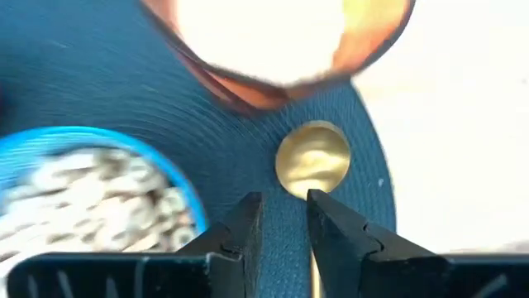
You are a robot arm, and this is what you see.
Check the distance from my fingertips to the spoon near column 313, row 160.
About 76mm.

